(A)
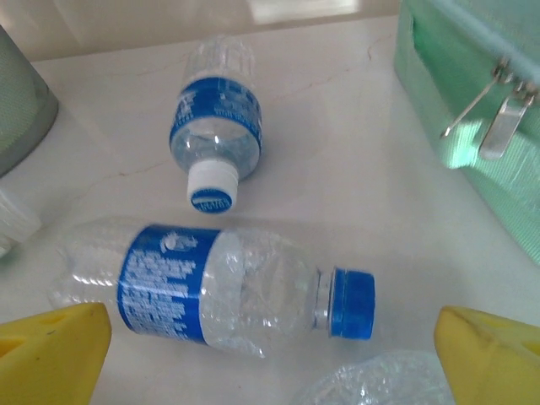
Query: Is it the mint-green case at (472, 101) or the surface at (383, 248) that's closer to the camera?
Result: the mint-green case at (472, 101)
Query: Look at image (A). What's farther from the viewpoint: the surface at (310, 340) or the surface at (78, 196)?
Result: the surface at (78, 196)
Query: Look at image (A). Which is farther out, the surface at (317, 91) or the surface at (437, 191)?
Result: the surface at (317, 91)
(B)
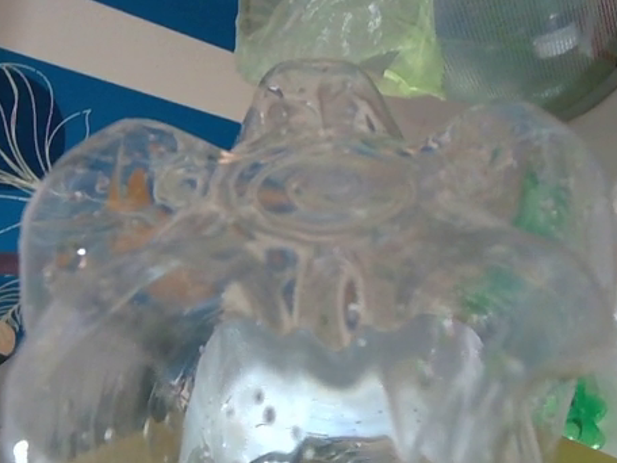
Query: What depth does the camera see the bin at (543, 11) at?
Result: about 367 millimetres
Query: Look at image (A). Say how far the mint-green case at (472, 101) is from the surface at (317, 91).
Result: about 164 millimetres
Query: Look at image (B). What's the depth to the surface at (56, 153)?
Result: about 745 millimetres
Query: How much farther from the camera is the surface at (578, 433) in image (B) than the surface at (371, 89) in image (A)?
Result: 72 millimetres
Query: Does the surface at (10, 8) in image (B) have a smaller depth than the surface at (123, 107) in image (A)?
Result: no
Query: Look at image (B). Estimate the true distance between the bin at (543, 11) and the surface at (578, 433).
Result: about 297 millimetres
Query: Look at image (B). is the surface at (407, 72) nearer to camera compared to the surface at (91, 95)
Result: yes
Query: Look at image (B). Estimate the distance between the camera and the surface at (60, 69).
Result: about 755 millimetres
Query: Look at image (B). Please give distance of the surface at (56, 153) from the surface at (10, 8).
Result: about 196 millimetres
